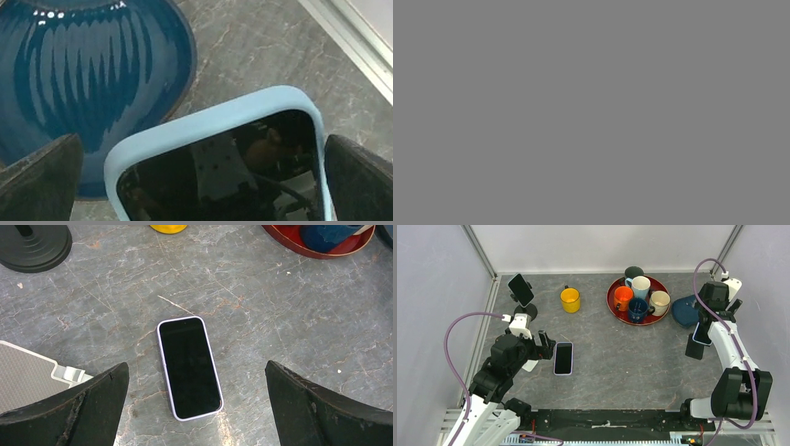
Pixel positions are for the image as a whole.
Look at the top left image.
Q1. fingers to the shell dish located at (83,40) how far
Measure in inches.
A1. approximately 7.9 in

